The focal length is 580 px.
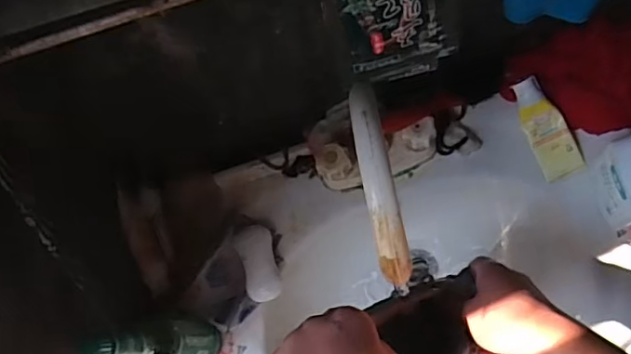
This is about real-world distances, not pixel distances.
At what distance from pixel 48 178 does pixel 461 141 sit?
0.412m

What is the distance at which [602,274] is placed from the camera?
61.2cm

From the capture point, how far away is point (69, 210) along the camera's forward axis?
0.545m

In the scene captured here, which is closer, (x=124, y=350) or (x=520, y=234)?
(x=124, y=350)

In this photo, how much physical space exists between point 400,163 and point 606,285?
269 mm

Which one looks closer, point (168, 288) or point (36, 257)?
point (36, 257)

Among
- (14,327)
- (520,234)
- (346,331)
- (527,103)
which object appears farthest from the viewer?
(520,234)

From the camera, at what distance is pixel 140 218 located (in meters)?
0.702

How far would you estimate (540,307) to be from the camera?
43.5cm

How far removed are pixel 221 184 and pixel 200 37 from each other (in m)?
0.241

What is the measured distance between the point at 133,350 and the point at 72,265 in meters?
0.094

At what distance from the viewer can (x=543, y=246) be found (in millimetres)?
669

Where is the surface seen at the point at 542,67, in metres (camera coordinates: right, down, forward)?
(0.259, -0.125, 0.642)

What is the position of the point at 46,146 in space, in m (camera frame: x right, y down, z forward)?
(-0.219, -0.024, 0.525)

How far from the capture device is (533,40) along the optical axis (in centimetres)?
63.5

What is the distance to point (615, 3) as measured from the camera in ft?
1.902

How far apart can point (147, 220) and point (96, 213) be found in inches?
4.34

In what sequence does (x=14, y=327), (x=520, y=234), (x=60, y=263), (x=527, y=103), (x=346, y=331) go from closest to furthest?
(x=346, y=331) → (x=14, y=327) → (x=60, y=263) → (x=527, y=103) → (x=520, y=234)

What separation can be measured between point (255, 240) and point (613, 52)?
44.9 cm

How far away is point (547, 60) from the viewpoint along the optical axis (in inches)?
25.08

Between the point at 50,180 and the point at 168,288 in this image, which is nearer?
the point at 50,180

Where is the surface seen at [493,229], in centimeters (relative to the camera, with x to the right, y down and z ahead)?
(22.9, 6.8, 72.0)

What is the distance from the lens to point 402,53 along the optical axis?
0.395 meters
